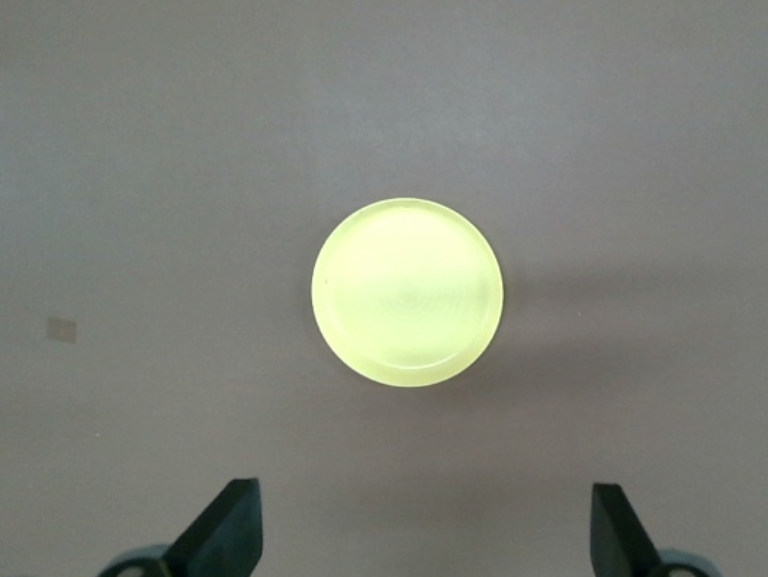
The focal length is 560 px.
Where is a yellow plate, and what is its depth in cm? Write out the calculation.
Location: (408, 281)
Endpoints: (321, 249), (492, 335)
Size in pixels = √((492 − 321)² + (335 − 249)²) = 191 px
Physical size ≈ 18.7 cm
Depth = focal length × physical size / size in pixels = 560 × 18.7 / 191 = 54.8 cm
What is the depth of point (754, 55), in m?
0.521
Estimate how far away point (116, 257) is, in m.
0.559
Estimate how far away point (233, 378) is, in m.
0.578
